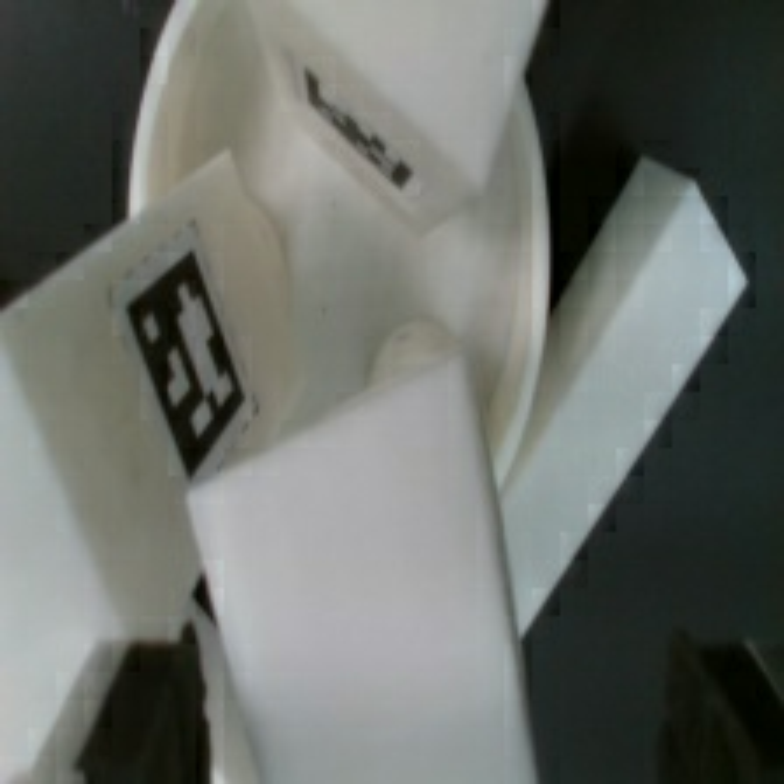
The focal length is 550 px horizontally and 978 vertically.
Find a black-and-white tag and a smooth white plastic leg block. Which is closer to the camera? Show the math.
Black-and-white tag: pixel (166, 309), depth ≈ 10.3 cm
Smooth white plastic leg block: pixel (355, 568), depth ≈ 6.7 cm
Depths: 6.7 < 10.3
Closer to the camera: smooth white plastic leg block
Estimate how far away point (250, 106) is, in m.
0.148
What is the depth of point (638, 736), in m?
0.194
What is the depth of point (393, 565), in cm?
6.7
